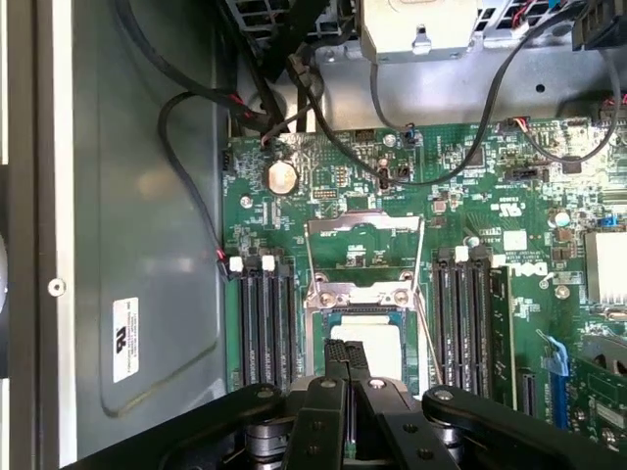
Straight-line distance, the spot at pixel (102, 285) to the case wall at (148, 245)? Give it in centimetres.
3.5
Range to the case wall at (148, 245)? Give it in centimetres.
16.7
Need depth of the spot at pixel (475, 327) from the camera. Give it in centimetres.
23.3
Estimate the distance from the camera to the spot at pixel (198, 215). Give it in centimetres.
22.1
